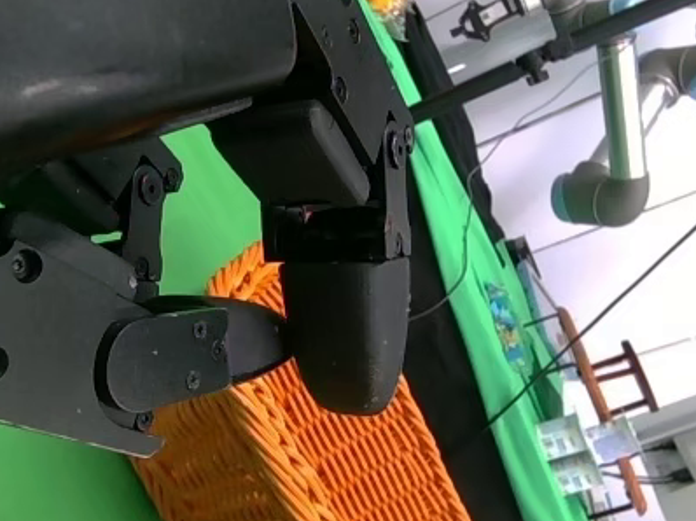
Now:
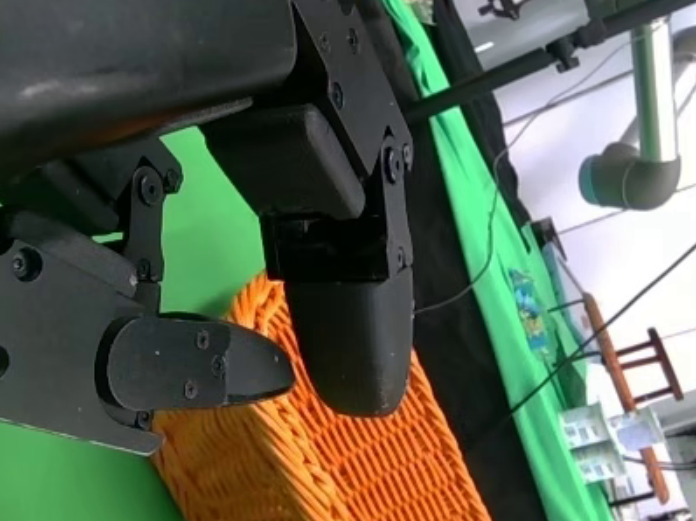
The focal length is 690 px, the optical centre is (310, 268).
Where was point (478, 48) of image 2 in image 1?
[450, 69]
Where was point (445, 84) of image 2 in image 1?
[417, 98]
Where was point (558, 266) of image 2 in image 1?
[532, 283]
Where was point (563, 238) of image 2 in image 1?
[537, 257]
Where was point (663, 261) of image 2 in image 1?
[635, 278]
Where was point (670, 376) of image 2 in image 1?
[645, 389]
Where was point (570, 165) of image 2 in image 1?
[542, 184]
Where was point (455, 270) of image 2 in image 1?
[431, 281]
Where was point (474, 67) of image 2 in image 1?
[446, 83]
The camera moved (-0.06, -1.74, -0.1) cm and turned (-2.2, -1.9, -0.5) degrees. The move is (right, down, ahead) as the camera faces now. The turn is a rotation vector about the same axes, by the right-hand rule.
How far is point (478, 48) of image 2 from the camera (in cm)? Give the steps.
Same point in image 1: (450, 69)
Lens distortion: small
With the camera's turn undone = (450, 69) rotated by (2.2, 1.9, 0.5) degrees = (478, 40)
Shift in y = 40 - 48 = -8 px, too small to triangulate
Depth ~ 157.0 cm
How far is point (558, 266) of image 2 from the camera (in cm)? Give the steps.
Same point in image 1: (532, 283)
Lens distortion: small
With the camera's turn undone = (532, 283) rotated by (2.2, 1.9, 0.5) degrees = (557, 259)
Shift in y = 259 - 266 = -7 px, too small to triangulate
Depth ~ 154.7 cm
